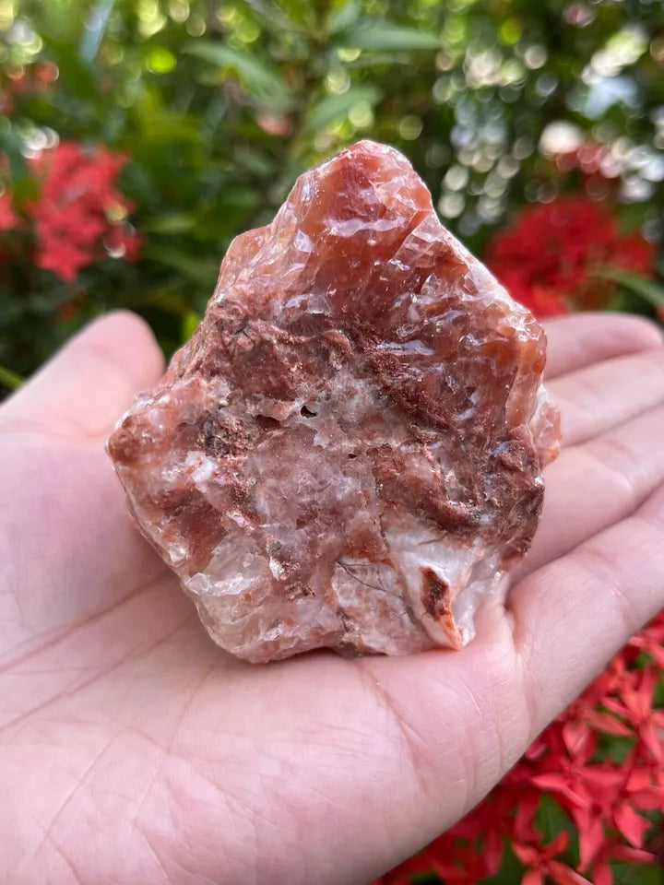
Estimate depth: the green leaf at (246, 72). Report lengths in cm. ~49.8 centimeters
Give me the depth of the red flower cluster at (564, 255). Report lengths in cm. ~60.7 centimeters
